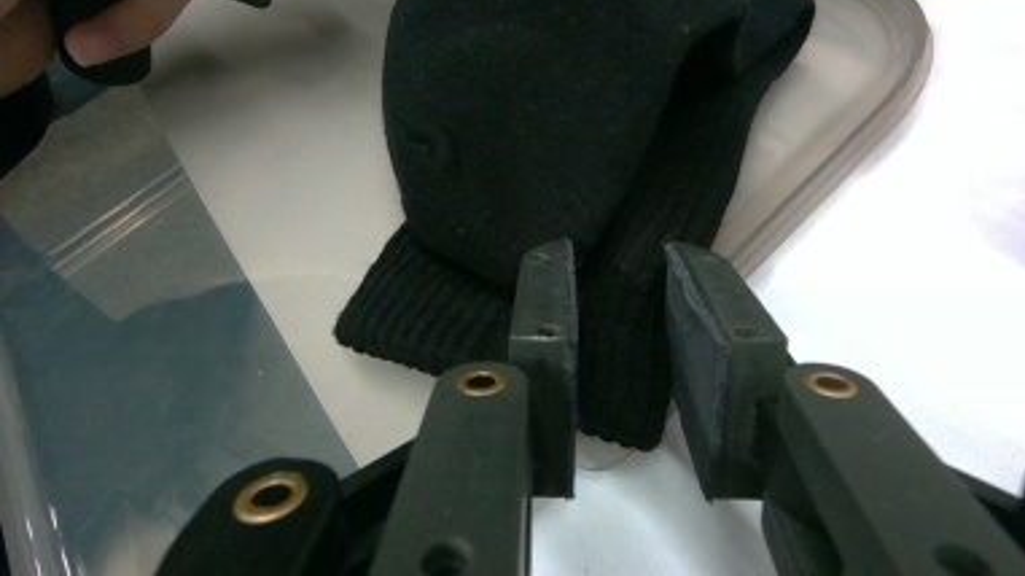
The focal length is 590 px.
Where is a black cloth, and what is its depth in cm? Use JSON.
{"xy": [587, 55], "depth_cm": 10.5}
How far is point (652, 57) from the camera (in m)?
0.101
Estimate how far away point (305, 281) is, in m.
0.145
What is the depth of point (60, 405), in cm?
14.1
